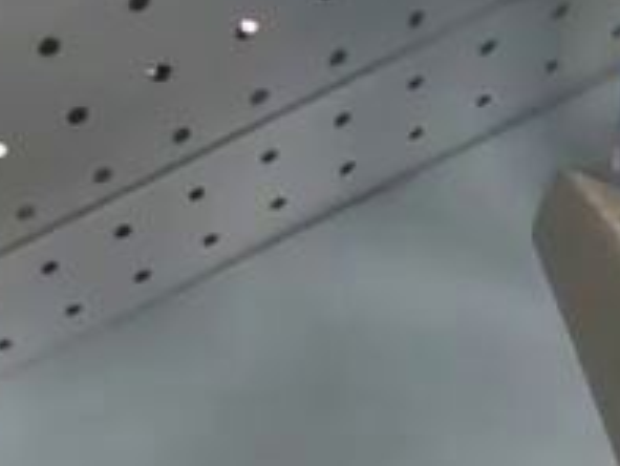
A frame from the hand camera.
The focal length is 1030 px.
**Question:** closest to cam between the spot at pixel x=212, y=159 and the spot at pixel x=58, y=11?
Options: the spot at pixel x=58, y=11 | the spot at pixel x=212, y=159
**Answer:** the spot at pixel x=58, y=11

**Question:** Checking: how far is the spot at pixel x=413, y=80 from my camera right now?
Options: 56.2 cm | 33.1 cm | 19.5 cm
**Answer:** 33.1 cm

**Question:** Q: distance between the spot at pixel x=618, y=225 and the spot at pixel x=212, y=159?
Options: 10.1 cm | 5.3 cm | 19.5 cm
**Answer:** 19.5 cm

**Question:** Q: distance between the spot at pixel x=127, y=366 and the spot at pixel x=20, y=354?
Options: 1.0 cm | 1.8 cm | 3.5 cm
**Answer:** 3.5 cm

**Question:** Which is closer to the camera if you compare the spot at pixel x=127, y=366 and the spot at pixel x=618, y=225?
Options: the spot at pixel x=618, y=225 | the spot at pixel x=127, y=366
**Answer:** the spot at pixel x=618, y=225

**Question:** Depth to the spot at pixel x=247, y=281, please.
Options: 93.8 cm | 34.1 cm | 56.6 cm
**Answer:** 34.1 cm

**Question:** Quick sanity check: the spot at pixel x=20, y=354 more than 20 cm out from the camera?
Options: Yes | No
**Answer:** Yes

